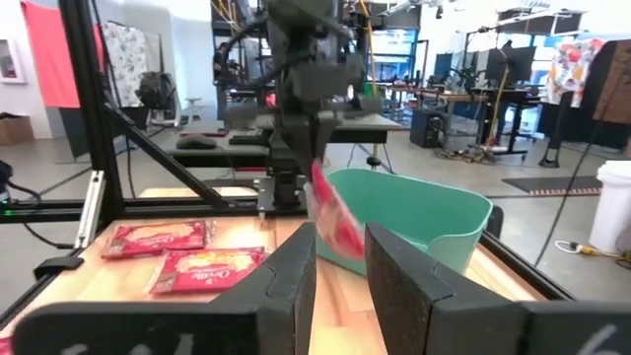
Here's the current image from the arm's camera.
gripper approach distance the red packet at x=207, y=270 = 11.9 in.
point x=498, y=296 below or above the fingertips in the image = Below.
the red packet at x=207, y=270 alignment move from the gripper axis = Left 6.7 in, down 9.4 in.
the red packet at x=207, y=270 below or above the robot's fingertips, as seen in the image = Below.
